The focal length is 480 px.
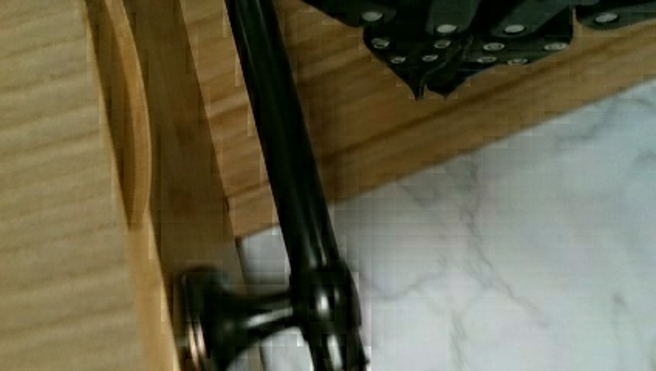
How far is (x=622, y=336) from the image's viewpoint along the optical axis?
0.25 m

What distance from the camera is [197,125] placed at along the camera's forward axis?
0.840 ft

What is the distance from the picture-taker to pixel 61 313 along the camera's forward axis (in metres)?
0.27

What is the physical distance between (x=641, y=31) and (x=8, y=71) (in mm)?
366

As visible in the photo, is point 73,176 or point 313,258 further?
point 73,176

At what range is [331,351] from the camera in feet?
0.61

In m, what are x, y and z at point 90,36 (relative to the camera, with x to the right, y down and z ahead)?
(-0.098, -0.058, 0.193)

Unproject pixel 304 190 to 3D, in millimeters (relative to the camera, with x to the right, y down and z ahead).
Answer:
(-13, 5, 201)

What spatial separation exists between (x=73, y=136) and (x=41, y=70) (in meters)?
0.05

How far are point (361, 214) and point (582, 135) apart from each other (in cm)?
12.9

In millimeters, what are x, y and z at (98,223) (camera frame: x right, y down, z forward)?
(-134, 24, 271)

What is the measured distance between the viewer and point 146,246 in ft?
0.57

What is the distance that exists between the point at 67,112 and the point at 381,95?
184 mm

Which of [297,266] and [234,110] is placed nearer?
[297,266]

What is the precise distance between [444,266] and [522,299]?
4.3cm

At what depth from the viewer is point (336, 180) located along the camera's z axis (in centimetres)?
27.1

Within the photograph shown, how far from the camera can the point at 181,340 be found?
172 millimetres

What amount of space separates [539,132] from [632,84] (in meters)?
0.06

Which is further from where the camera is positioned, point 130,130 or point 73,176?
point 73,176

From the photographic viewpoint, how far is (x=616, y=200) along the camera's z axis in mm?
257

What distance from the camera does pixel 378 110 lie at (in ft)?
0.89
